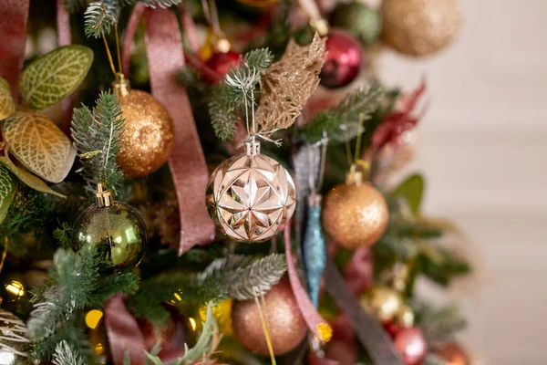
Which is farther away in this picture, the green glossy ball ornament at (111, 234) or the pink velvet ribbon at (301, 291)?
The pink velvet ribbon
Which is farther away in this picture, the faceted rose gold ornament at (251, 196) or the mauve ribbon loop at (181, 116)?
The mauve ribbon loop
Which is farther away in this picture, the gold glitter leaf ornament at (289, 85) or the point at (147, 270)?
The point at (147, 270)
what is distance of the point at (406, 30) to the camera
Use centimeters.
About 73.3 centimeters
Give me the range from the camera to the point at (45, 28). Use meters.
About 0.644 meters
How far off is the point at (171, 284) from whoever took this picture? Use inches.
About 21.7 inches
